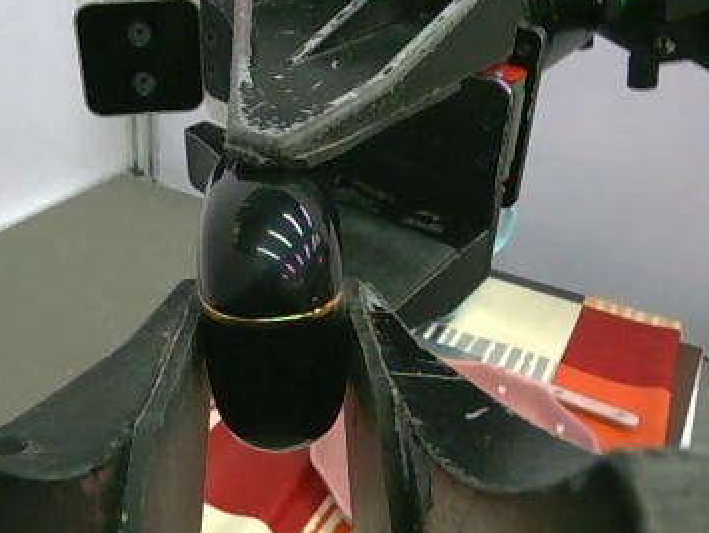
<question>Quick one: the point at (17,205) nearer the lens than the point at (385,145)? Format: JSON</question>
<answer>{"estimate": false}</answer>
<question>What is the Euclidean distance between the point at (469,189) and the point at (141,369) in inches? Format: JSON</question>
<answer>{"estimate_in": 5}</answer>
<question>What's the depth of the point at (515,385) in this frame in inches? Format: JSON</question>
<answer>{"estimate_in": 24}</answer>
<question>what is the distance from camera to the point at (469,189) minus the distance to the point at (311,271)
Use inches. Format: JSON</question>
<answer>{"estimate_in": 3}</answer>
<question>Looking at this photo, what's the depth of the point at (233,325) in inches? Format: JSON</question>
<answer>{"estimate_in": 5}</answer>
<question>How far is the point at (17,205) to the point at (233,325) in inches? Format: JSON</question>
<answer>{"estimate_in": 32}</answer>
<question>Tell me how far it is between the point at (385,145) and the point at (515,385). Use inches. Format: JSON</question>
<answer>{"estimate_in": 17}</answer>
<question>For this image, determine the depth of the point at (141,369). Use inches. Format: JSON</question>
<answer>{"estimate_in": 4}</answer>
